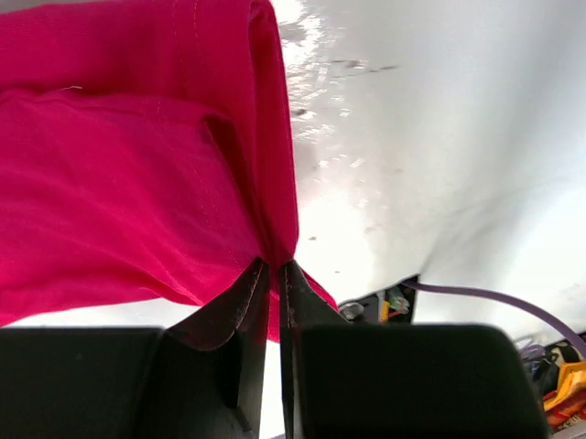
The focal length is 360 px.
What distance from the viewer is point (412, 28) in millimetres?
184

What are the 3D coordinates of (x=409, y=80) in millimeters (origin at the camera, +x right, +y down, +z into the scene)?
(69, -83, 204)

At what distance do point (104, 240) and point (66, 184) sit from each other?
0.039 meters

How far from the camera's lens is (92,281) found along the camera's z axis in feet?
0.749

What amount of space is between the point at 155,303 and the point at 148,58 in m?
0.182

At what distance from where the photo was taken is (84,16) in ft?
0.460

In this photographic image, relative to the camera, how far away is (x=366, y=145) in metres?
0.227

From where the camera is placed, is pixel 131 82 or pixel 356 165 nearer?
pixel 131 82

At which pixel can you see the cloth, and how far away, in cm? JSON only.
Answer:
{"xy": [119, 155], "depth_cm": 17.5}

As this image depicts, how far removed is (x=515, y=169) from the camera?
0.286 meters

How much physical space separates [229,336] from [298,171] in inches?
6.50

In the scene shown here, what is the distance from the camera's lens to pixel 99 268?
22.5cm

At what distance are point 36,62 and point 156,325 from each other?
0.206 metres

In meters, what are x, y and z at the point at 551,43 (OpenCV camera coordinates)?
(0.159, -0.110, 0.214)

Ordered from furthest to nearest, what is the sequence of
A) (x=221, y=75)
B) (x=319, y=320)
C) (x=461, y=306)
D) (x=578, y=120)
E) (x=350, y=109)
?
(x=461, y=306), (x=578, y=120), (x=350, y=109), (x=221, y=75), (x=319, y=320)

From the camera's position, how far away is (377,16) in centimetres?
17.5

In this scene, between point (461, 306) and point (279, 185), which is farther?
point (461, 306)

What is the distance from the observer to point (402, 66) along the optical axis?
0.197 meters
